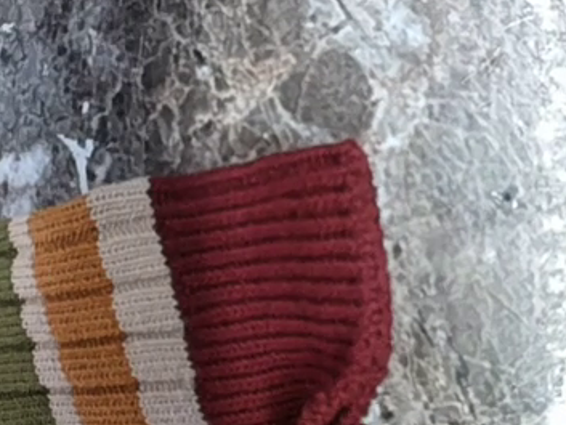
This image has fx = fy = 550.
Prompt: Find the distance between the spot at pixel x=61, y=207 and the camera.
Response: 10.1 centimetres.

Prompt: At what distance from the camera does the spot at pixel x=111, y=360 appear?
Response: 9.9 centimetres.

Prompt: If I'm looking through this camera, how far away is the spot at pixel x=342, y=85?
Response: 9.7 centimetres.

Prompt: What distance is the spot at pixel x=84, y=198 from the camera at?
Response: 10.0 centimetres.

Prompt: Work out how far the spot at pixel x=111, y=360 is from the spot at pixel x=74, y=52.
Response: 6.1 centimetres.

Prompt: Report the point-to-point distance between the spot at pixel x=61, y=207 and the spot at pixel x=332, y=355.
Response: 5.8 centimetres.

